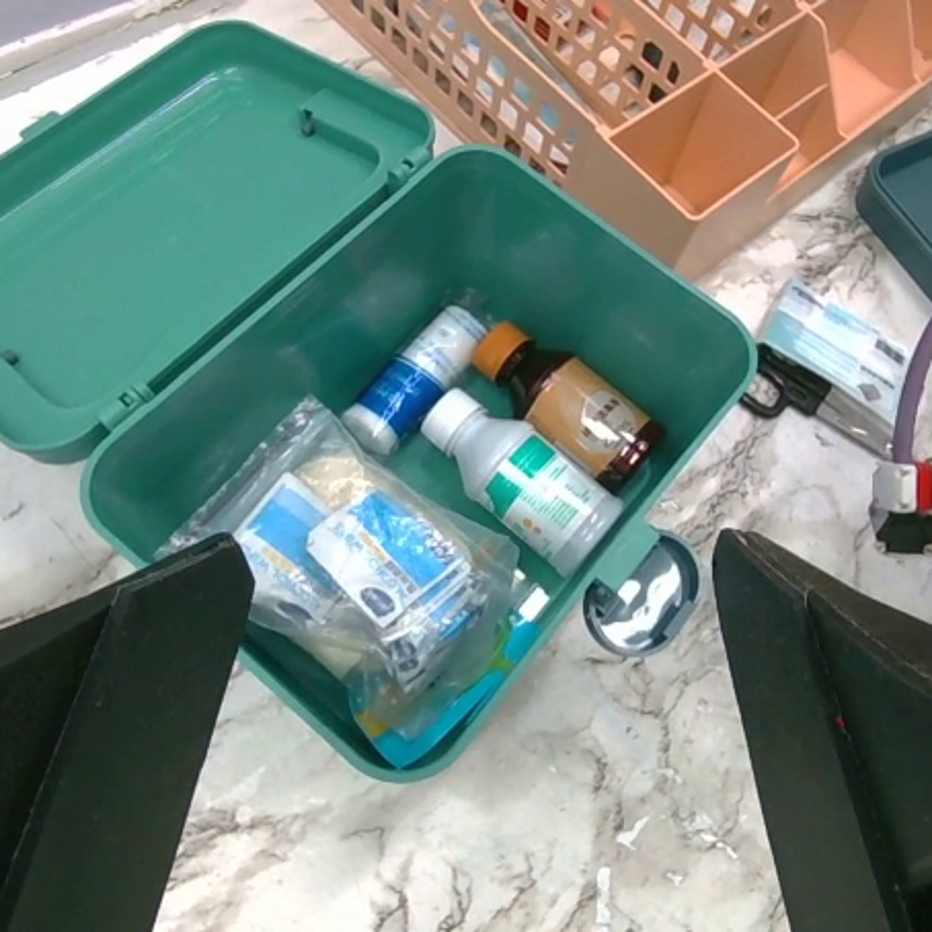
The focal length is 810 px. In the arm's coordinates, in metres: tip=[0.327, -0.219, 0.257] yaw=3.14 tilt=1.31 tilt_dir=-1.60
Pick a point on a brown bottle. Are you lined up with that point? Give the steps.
Brown bottle: at (567, 403)
Spot straight below the gripper: (445, 702)
Offset right in the image ≈ 0.053 m
Offset up in the image ≈ 0.135 m
Image right, in the arm's axes = (cos(yaw), sin(yaw)) = (cos(3.14), sin(3.14)) = (-1.000, 0.002)
Image up, in the arm's axes = (-sin(yaw), cos(yaw)) = (-0.002, -1.000)
Move = offset right · image right + offset up · image up = 0.053 · (-1.000, 0.002) + 0.135 · (-0.002, -1.000) = (-0.053, -0.135) m
New position = tip + move = (0.327, -0.219) + (-0.053, -0.135) = (0.274, -0.354) m
Length of the move = √((-0.053)² + (-0.135)²) = 0.145 m
Lined up (within 0.02 m)? 0.145 ≥ 0.02, so no
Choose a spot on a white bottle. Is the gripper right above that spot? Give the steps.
White bottle: at (518, 475)
Spot straight below the gripper: (445, 702)
Offset right in the image ≈ 0.029 m
Offset up in the image ≈ 0.097 m
Image right, in the arm's axes = (cos(yaw), sin(yaw)) = (cos(3.14), sin(3.14)) = (-1.000, 0.002)
Image up, in the arm's axes = (-sin(yaw), cos(yaw)) = (-0.002, -1.000)
Move = offset right · image right + offset up · image up = 0.029 · (-1.000, 0.002) + 0.097 · (-0.002, -1.000) = (-0.029, -0.097) m
New position = tip + move = (0.327, -0.219) + (-0.029, -0.097) = (0.298, -0.316) m
Length of the move = √((-0.029)² + (-0.097)²) = 0.101 m
Lined up (within 0.02 m)? 0.101 ≥ 0.02, so no
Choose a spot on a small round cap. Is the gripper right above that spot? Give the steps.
Small round cap: at (444, 419)
Spot straight below the gripper: (445, 702)
Offset right in the image ≈ -0.005 m
Offset up in the image ≈ 0.126 m
Image right, in the arm's axes = (cos(yaw), sin(yaw)) = (cos(3.14), sin(3.14)) = (-1.000, 0.002)
Image up, in the arm's axes = (-sin(yaw), cos(yaw)) = (-0.002, -1.000)
Move = offset right · image right + offset up · image up = -0.005 · (-1.000, 0.002) + 0.126 · (-0.002, -1.000) = (0.005, -0.126) m
New position = tip + move = (0.327, -0.219) + (0.005, -0.126) = (0.332, -0.345) m
Length of the move = √(0.005² + (-0.126)²) = 0.126 m
Lined up (within 0.02 m)? 0.126 ≥ 0.02, so no
